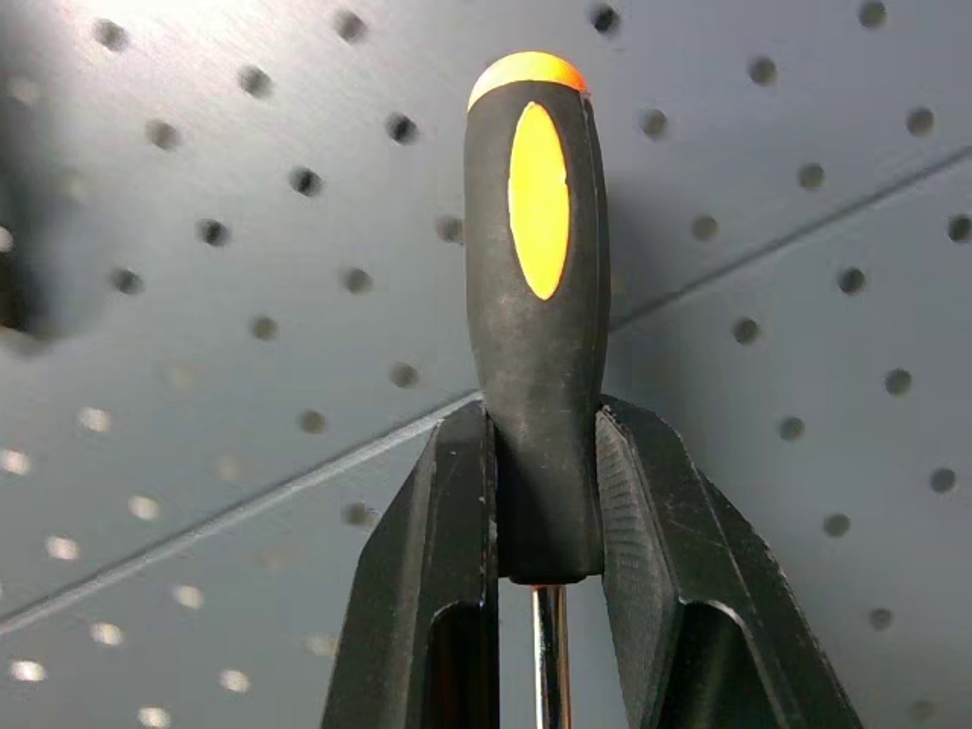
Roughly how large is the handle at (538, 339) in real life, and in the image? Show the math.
Physical size ~ 8.1 cm
Edges: (532, 52), (544, 583)
Size in the image = sqrt((544 - 532)**2 + (583 - 52)**2) = 531 px
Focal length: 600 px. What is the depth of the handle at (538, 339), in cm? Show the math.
Depth = focal length * physical size / size in the image = 600 * 8.1 / 531 = 9.2 cm
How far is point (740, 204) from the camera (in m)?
0.156
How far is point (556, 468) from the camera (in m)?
0.086
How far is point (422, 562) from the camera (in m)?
0.064
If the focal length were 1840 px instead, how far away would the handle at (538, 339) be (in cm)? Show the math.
Depth = focal length * physical size / size in the image = 1840 * 8.1 / 531 = 28.1 cm
